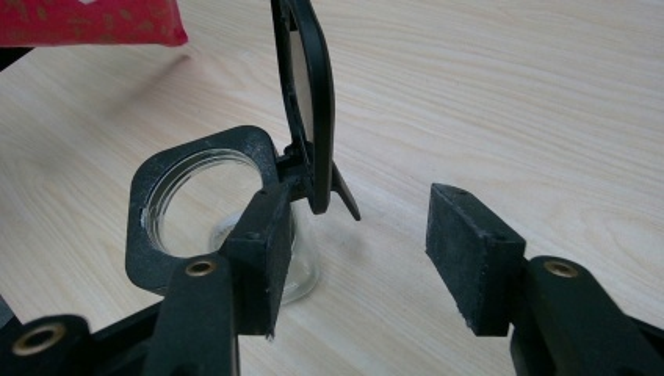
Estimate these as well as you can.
> From the camera's point of view, is the jar at [198, 209] more than 10 centimetres away?
yes
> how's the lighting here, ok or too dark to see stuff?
OK, bright enough to see clearly
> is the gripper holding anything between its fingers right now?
No, nothing between them
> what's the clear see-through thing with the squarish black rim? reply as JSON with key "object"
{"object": "jar"}
> How much farther from the camera is the spot at [205, 50] than the spot at [105, 229]? Round it. Tell me briefly.
My estimate is 9 centimetres.
